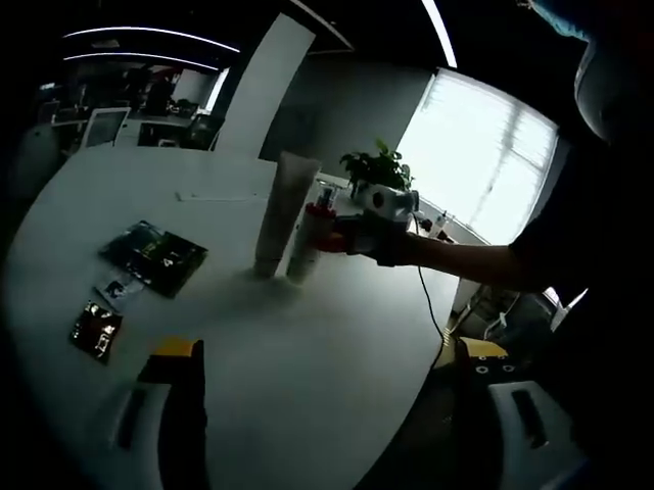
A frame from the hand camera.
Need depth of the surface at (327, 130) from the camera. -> about 9.4 ft
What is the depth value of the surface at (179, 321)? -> about 0.6 ft
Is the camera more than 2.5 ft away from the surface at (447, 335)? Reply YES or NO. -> YES
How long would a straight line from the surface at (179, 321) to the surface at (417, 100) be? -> about 9.8 ft
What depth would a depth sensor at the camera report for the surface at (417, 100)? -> about 6.9 ft
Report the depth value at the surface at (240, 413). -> about 0.5 ft
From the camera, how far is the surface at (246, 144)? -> about 8.6 ft
